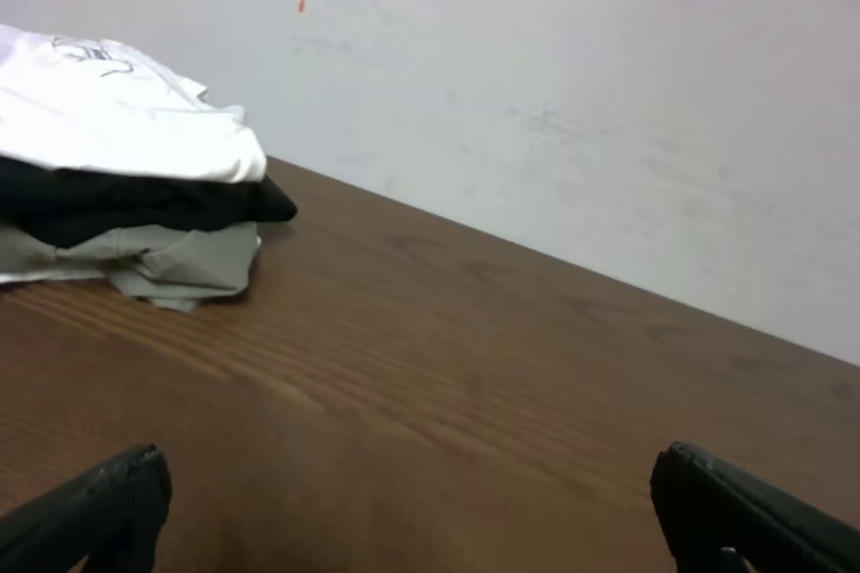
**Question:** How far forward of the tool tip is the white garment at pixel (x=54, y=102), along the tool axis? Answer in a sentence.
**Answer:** Counting only the direction the gripper points, the white garment at pixel (x=54, y=102) is ahead of the jaw tips by 9.5 in.

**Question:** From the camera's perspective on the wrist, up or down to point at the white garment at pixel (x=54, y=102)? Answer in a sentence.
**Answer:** As shown by the wrist cam, the gripper reaches the white garment at pixel (x=54, y=102) in aim by moving up.

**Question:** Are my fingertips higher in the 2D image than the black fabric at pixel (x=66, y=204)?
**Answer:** No.

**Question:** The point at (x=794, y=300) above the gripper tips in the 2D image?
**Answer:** Yes.

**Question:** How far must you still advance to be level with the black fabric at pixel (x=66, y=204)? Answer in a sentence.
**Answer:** The black fabric at pixel (x=66, y=204) lies ahead of the gripper tips, along the gripper axis, by 7.9 in.

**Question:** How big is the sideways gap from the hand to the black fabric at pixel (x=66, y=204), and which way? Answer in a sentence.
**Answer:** The sideways correction needed to align the end effector with the black fabric at pixel (x=66, y=204) is 7.5 in left.

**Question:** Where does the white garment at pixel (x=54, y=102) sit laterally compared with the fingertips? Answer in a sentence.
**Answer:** With respect to the gripper tips, the lateral displacement of the white garment at pixel (x=54, y=102) is 8.2 in left.

